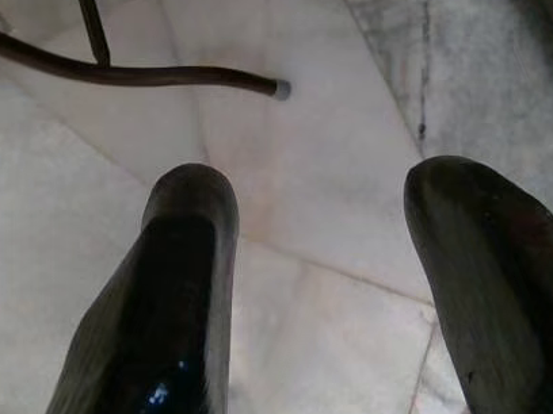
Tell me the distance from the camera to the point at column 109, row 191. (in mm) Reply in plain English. 660 mm from the camera.
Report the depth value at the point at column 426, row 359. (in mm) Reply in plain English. 642 mm from the camera.
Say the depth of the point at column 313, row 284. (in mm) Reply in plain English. It's about 653 mm away.
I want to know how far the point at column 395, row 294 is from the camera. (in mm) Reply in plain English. About 654 mm from the camera.
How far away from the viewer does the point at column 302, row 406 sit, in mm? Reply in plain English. Its depth is about 626 mm.
